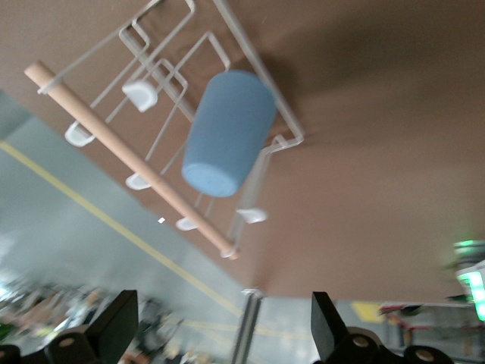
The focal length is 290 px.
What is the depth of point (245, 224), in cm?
61.1
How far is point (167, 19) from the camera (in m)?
0.32
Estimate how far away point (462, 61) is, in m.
0.28
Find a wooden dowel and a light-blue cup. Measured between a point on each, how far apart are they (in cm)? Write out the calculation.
Wooden dowel: pixel (38, 71), depth: about 19.7 cm
Light-blue cup: pixel (236, 110), depth: about 28.6 cm
Offset across the image: about 13.2 cm
Depth offset = 28.6 - 19.7 = 8.9 cm
Total distance = sqrt(offset across the image^2 + depth offset^2) = sqrt(13.2^2 + 8.9^2) = 15.9 cm
